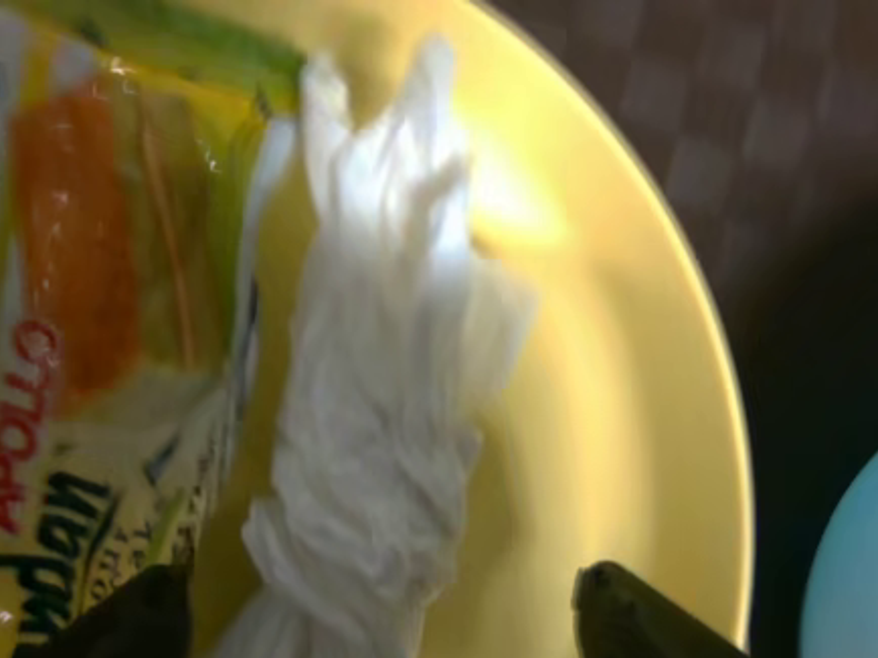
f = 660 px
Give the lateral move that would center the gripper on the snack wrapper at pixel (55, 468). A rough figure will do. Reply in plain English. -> The arm's lateral step to align the jaws with the snack wrapper at pixel (55, 468) is 5 centimeters to the left.
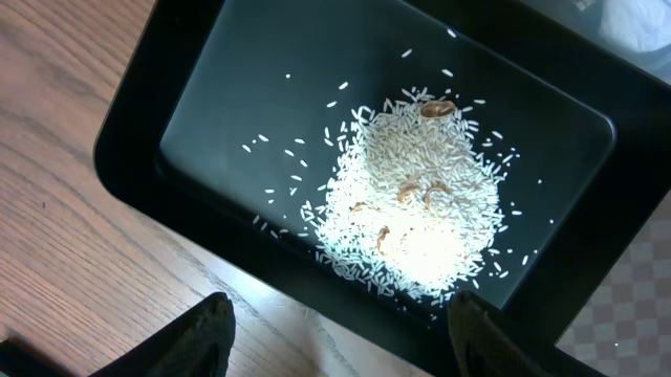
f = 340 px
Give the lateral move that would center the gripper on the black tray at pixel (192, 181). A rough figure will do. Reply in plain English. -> The arm's lateral step to align the jaws with the black tray at pixel (192, 181) is 10 centimeters to the left.
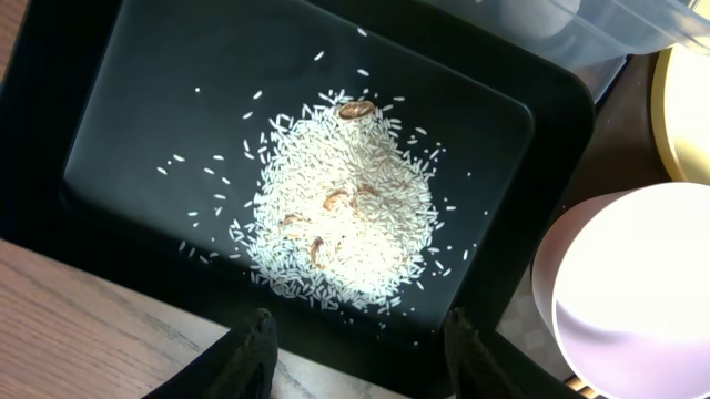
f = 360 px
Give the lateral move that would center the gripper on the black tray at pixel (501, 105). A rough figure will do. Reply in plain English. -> The arm's lateral step to align the jaws with the black tray at pixel (501, 105) is 9 centimeters to the right.
